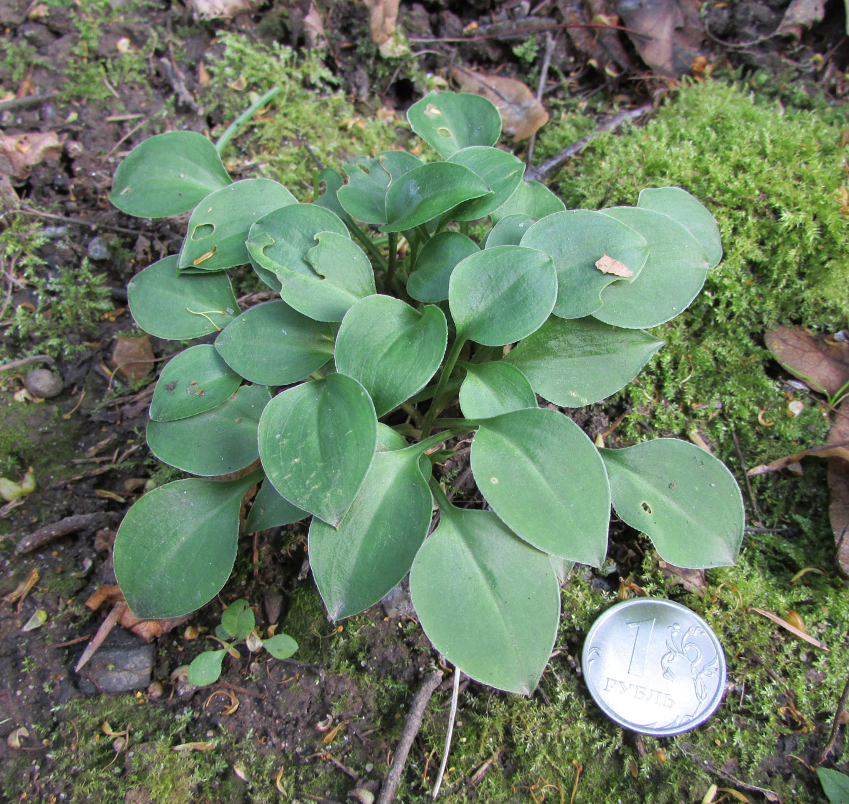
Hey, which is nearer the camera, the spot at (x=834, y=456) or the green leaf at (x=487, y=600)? the green leaf at (x=487, y=600)
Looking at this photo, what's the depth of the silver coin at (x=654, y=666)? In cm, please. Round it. about 10 centimeters
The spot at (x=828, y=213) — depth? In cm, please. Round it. about 12 centimeters
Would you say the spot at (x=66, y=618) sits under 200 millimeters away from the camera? yes
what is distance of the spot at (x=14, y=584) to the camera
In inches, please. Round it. about 4 inches
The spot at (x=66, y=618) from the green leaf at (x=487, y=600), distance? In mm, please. about 67 millimeters
